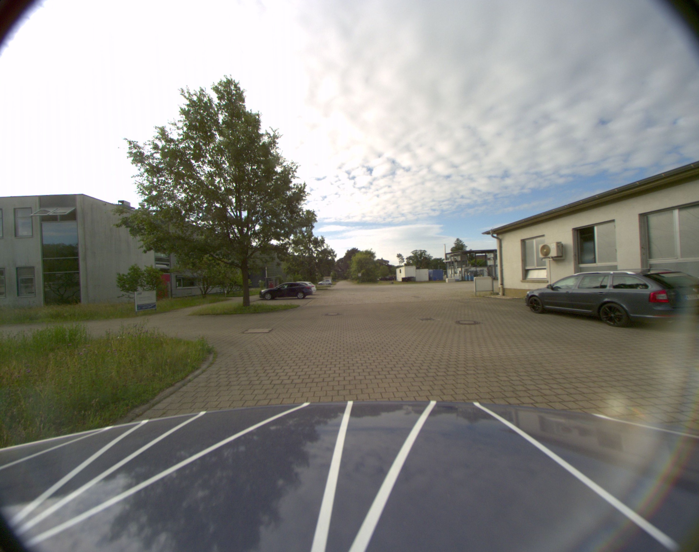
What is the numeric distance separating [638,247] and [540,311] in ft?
11.7

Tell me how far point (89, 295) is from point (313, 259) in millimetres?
25999

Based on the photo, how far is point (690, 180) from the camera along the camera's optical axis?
6.63 metres

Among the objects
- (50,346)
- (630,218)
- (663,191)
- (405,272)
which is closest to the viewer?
(50,346)

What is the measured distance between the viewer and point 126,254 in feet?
64.7

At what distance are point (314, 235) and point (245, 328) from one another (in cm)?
3344

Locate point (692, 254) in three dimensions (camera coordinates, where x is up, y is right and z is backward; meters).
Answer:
(0.68, 9.80, -7.04)

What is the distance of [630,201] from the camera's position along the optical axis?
8328 millimetres

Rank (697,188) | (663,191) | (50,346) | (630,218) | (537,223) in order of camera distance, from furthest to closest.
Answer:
(537,223), (630,218), (663,191), (697,188), (50,346)

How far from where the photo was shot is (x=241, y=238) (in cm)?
1314

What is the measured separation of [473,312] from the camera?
11599 mm

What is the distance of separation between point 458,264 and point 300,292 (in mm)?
50056

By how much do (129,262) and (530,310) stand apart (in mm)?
27208

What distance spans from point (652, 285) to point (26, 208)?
31.4 m

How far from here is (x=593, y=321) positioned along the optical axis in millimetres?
7045

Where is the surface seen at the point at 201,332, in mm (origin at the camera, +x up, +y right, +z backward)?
(-1903, -5269, -8683)

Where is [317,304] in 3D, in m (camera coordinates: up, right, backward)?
(-1.76, -2.23, -16.54)

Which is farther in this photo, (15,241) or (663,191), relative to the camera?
(15,241)

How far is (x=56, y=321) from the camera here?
1190 cm

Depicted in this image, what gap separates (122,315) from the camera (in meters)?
12.4

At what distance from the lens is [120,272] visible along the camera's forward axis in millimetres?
19190

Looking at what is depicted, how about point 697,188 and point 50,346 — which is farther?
point 697,188

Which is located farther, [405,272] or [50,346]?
[405,272]
